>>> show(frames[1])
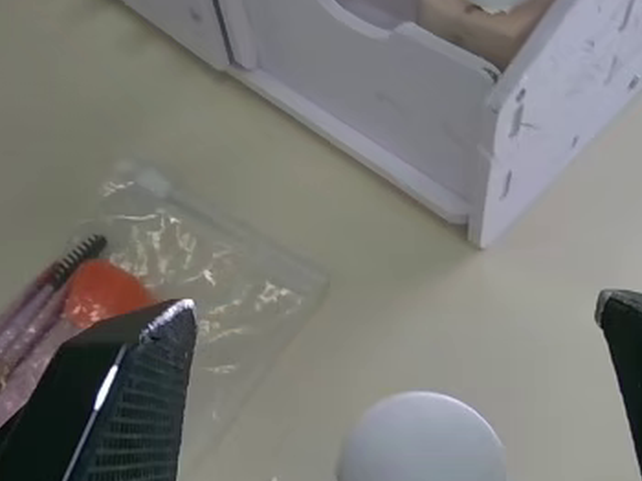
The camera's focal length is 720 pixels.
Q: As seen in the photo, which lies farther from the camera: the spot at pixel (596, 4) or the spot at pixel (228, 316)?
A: Comparing how far the spot at pixel (596, 4) and the spot at pixel (228, 316) are from the camera, the farther is the spot at pixel (228, 316).
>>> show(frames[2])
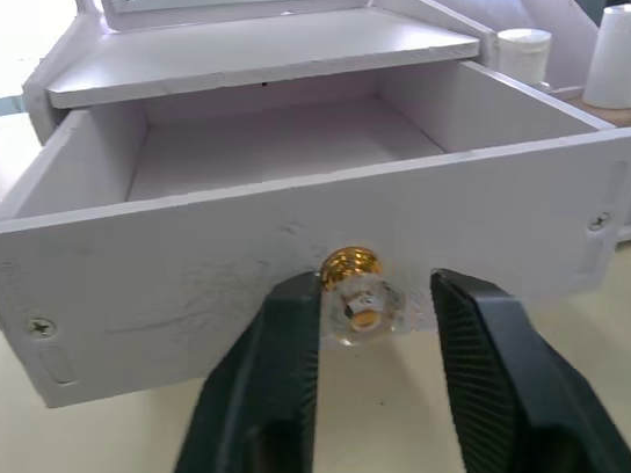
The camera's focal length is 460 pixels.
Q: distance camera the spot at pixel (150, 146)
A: From the viewpoint of this photo, the spot at pixel (150, 146) is 0.216 m away.
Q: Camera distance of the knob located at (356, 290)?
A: The z-distance from the camera to the knob located at (356, 290) is 0.097 m.
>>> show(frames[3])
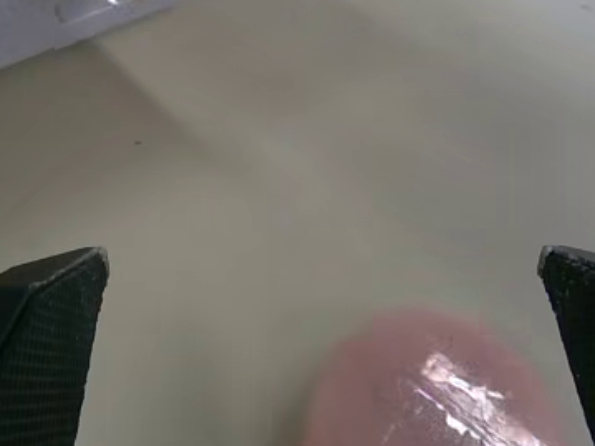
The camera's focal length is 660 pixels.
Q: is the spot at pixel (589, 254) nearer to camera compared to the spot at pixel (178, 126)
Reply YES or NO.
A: YES
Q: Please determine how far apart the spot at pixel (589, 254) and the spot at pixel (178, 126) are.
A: Going straight from the spot at pixel (589, 254) to the spot at pixel (178, 126) covers 0.142 m.
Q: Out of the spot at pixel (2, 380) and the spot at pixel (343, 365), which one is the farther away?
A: Measured from the camera, the farther of the spot at pixel (2, 380) and the spot at pixel (343, 365) is the spot at pixel (343, 365).
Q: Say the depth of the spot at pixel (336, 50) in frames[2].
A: The range from the camera to the spot at pixel (336, 50) in frames[2] is 0.160 m.
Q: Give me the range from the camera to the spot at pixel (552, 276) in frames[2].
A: The estimated depth of the spot at pixel (552, 276) in frames[2] from the camera is 0.115 m.
